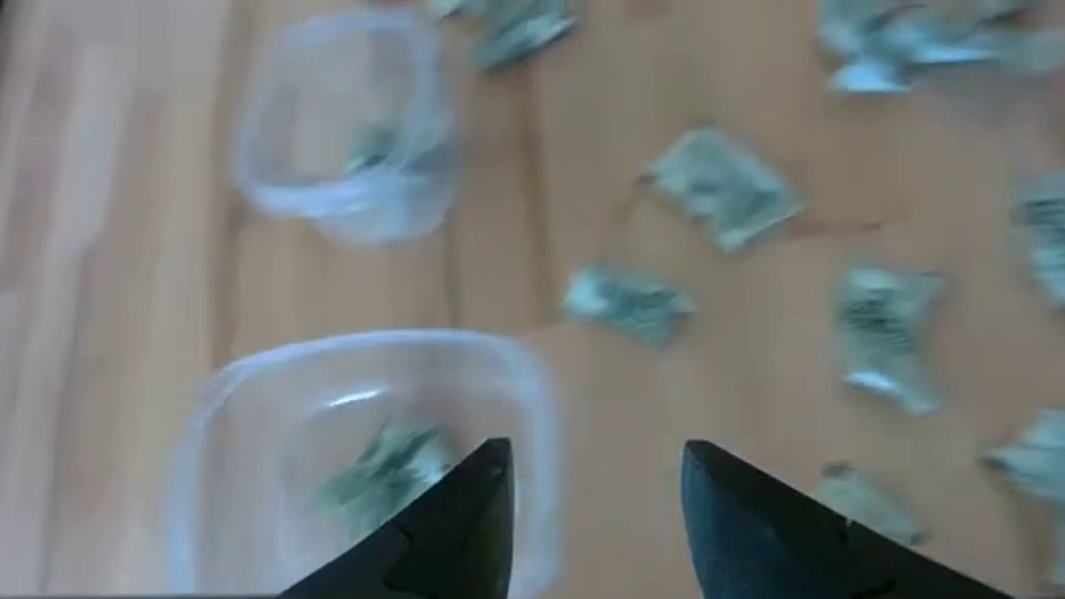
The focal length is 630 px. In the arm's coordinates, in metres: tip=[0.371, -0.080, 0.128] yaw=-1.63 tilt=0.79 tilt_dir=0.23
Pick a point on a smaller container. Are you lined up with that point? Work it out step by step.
Smaller container: at (348, 147)
Spot straight below the gripper: (670, 544)
Gap right in the picture ≈ -0.142 m
Gap up in the picture ≈ 0.195 m
Picture right, in the arm's axes = (cos(yaw), sin(yaw)) = (cos(-1.63), sin(-1.63)) = (-0.059, -0.998)
Picture up, in the arm's axes = (-sin(yaw), cos(yaw)) = (0.998, -0.059)
Move = gap right × picture right + gap up × picture up = -0.142 × (-0.059, -0.998) + 0.195 × (0.998, -0.059) = (0.203, 0.130) m
Goal = tip + move = (0.371, -0.080) + (0.203, 0.130) = (0.574, 0.050) m
Distance to move = √(0.203² + 0.130²) = 0.241 m
Lined up (within 0.02 m)? 0.241 ≥ 0.02, so no
